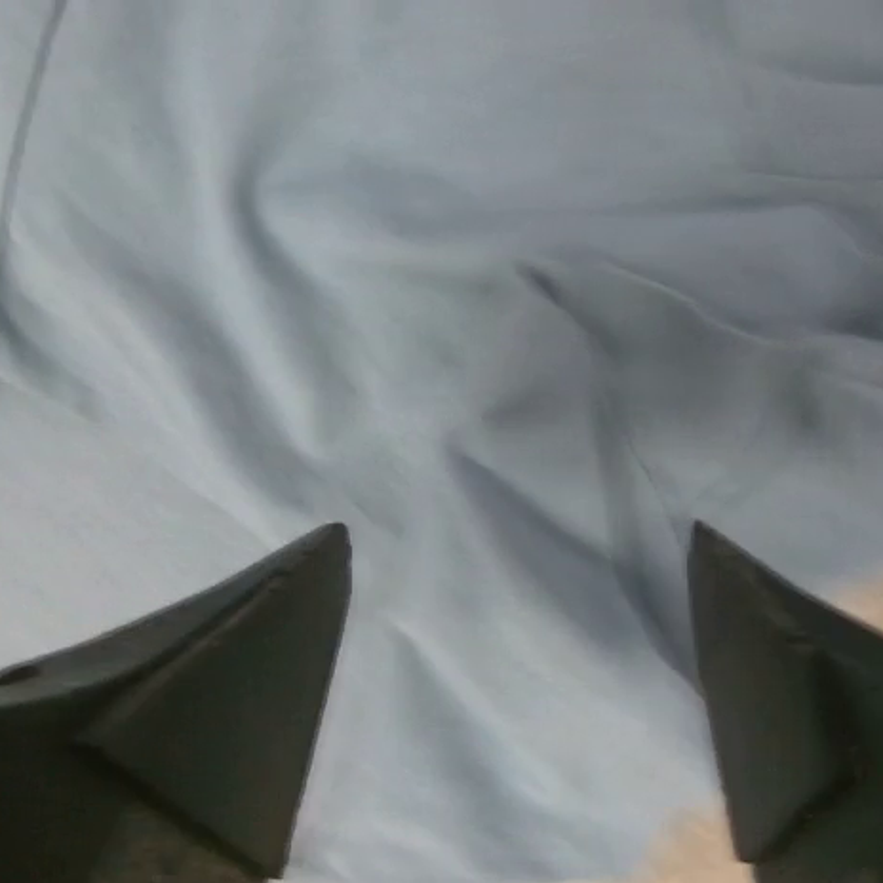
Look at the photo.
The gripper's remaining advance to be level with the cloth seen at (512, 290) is 0.078 m.
